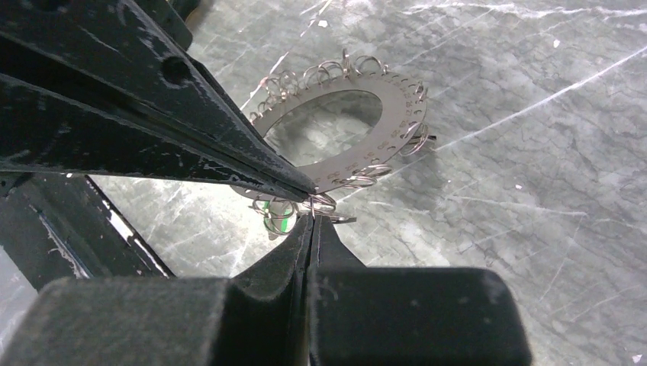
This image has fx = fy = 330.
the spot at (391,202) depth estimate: 10.2 inches
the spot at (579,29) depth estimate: 9.3 inches
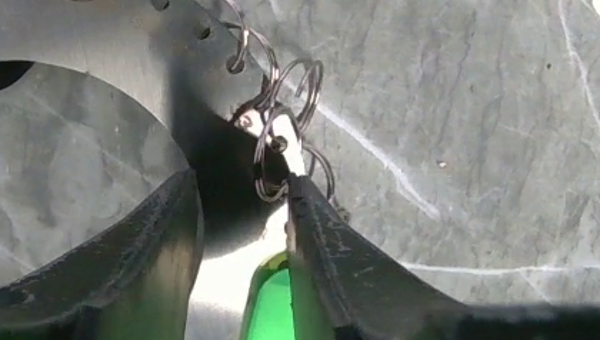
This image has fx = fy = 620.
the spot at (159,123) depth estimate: 6.0 inches
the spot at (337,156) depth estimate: 6.8 inches
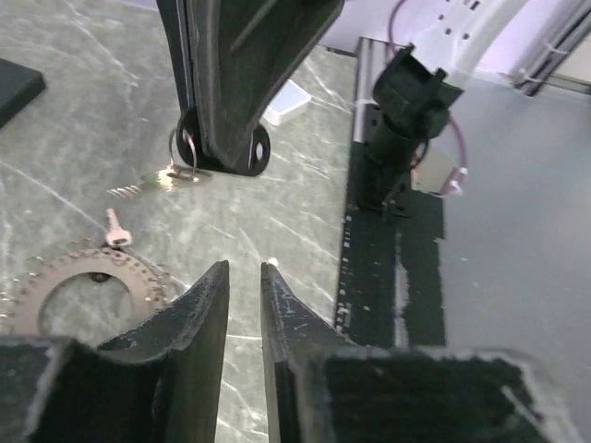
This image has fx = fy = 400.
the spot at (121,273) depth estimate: 15.2 inches
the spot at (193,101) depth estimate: 5.0 inches
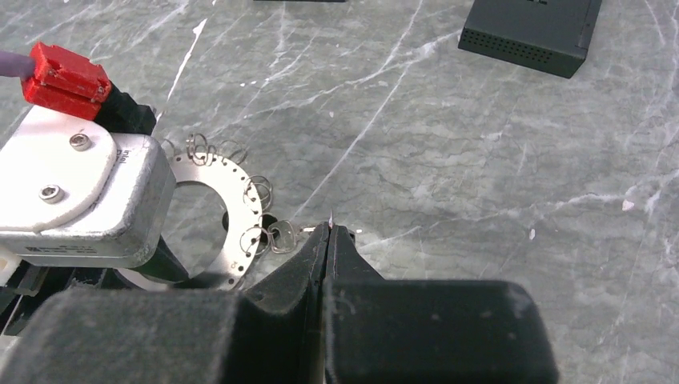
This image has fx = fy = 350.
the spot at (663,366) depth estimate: 8.8 inches
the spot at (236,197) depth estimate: 11.3 inches
